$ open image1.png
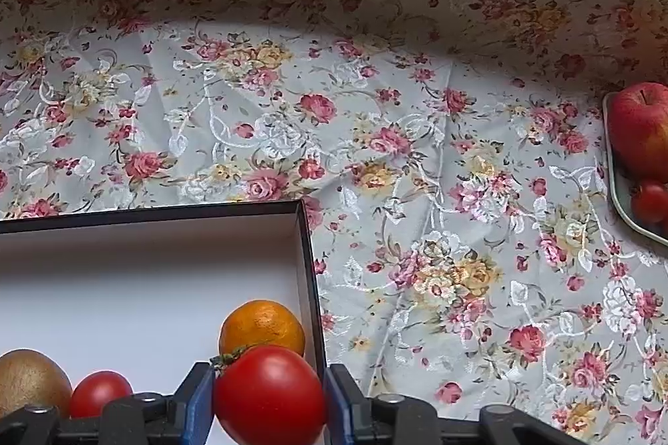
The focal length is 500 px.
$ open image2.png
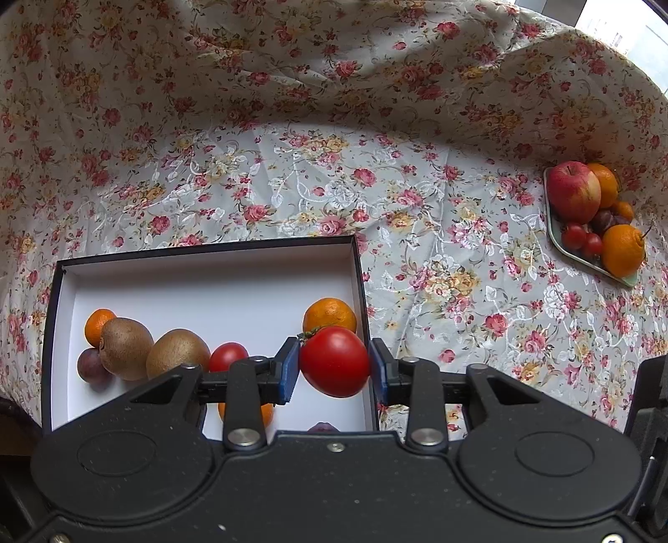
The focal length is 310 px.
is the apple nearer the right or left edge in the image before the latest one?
right
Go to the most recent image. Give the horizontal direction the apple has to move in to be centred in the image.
left
